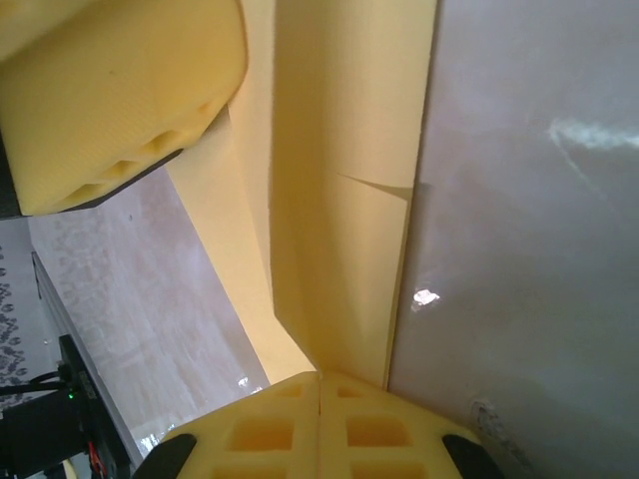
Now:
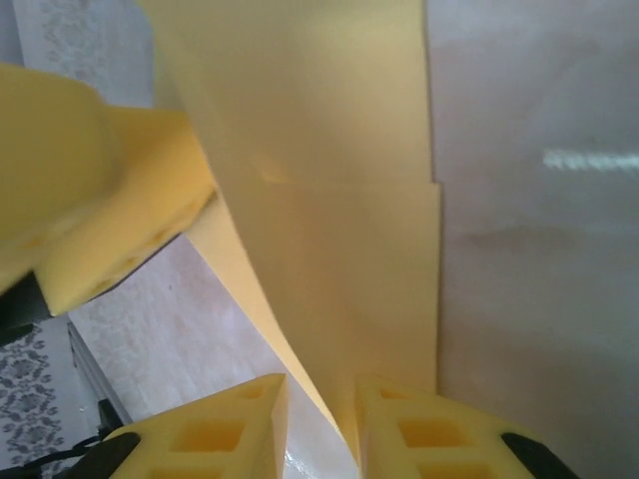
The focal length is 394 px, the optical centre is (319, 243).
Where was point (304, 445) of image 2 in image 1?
hidden
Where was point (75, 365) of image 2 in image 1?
[40, 297]
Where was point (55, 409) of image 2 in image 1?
[17, 340]
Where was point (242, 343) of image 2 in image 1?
[207, 291]
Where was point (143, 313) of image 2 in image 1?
[103, 246]
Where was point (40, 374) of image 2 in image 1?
[2, 303]
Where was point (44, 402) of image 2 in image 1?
[5, 332]
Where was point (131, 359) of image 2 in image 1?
[91, 295]
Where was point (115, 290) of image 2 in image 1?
[75, 218]
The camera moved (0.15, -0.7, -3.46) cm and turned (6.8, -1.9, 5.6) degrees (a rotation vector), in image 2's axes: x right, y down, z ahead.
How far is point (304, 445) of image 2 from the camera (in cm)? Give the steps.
Same point in image 1: hidden, so can't triangulate
Depth by eye ≈ 14.8 cm
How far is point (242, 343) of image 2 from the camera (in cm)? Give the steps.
Same point in image 1: (207, 291)
Lens distortion: small
Without the rotation = (207, 291) rotated by (-6.8, 1.9, -5.6) degrees = (226, 349)
Parallax in x = 226 - 242 = -16 px
Pixels from centre = 226 - 319 = -93 px
Depth = (focal length × move right - pixels from centre × move ahead) / parallax = (394 × 0.15 - (-93) × (-3.46)) / (-16) = (59.1 - 321.78) / (-16) = -262.68 / (-16) = 16.4 cm
